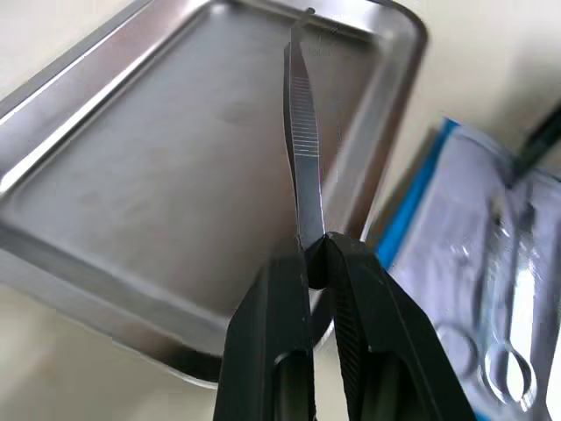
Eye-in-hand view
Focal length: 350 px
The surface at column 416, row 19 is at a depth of 26.7 cm.
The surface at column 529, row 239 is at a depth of 18.8 cm.
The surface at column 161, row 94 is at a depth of 24.4 cm.
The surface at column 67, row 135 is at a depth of 21.0 cm.
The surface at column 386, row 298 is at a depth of 6.8 cm.
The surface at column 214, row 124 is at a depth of 23.0 cm.
